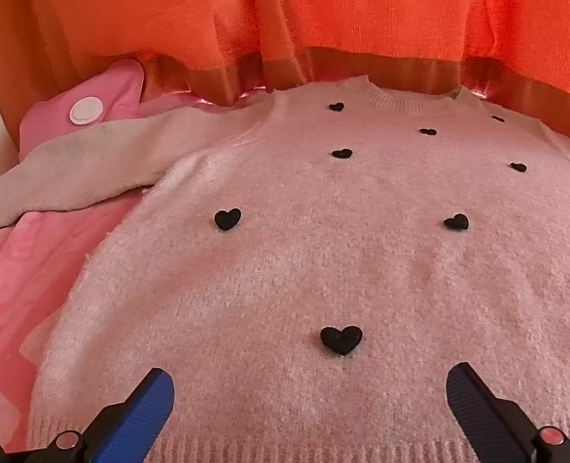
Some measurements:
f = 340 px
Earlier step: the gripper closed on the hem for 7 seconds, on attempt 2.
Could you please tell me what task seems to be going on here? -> Arranging or folding a sweater
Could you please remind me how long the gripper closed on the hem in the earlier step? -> 7 seconds
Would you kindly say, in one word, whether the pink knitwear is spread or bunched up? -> Spread
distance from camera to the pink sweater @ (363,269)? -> 6.5 in
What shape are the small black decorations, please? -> Heart-shaped
